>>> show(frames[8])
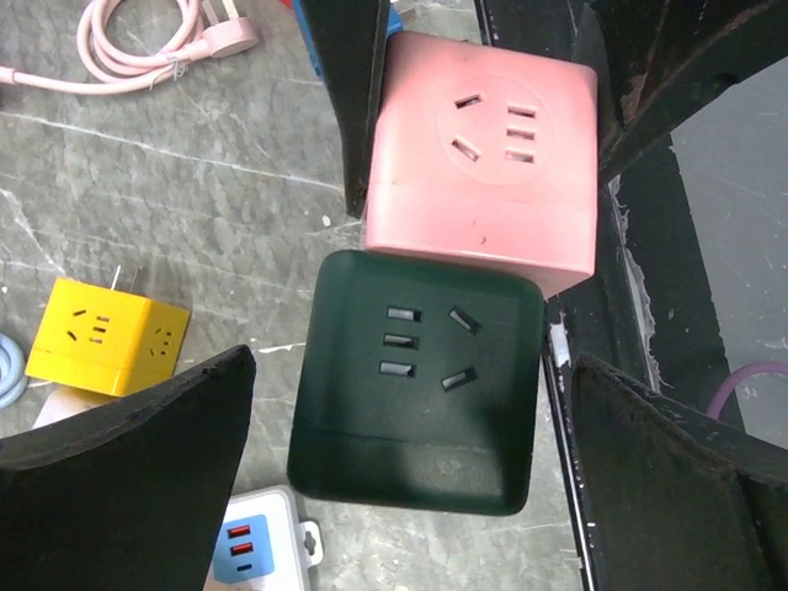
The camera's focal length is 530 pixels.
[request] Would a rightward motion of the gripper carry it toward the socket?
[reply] yes
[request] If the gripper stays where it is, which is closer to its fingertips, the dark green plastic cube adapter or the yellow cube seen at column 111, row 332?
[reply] the dark green plastic cube adapter
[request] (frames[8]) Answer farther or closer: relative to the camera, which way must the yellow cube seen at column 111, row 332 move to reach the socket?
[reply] closer
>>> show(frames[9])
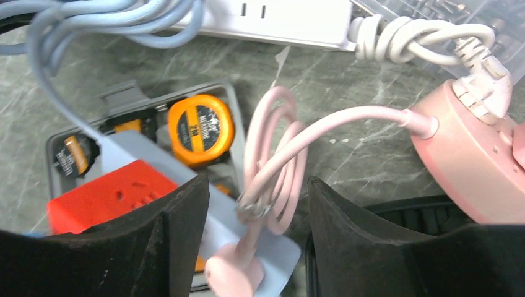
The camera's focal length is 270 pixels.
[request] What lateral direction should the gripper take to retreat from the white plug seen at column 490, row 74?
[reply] left
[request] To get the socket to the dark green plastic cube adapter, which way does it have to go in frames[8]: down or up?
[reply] down
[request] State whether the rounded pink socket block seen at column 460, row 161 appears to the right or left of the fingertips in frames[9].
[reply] right
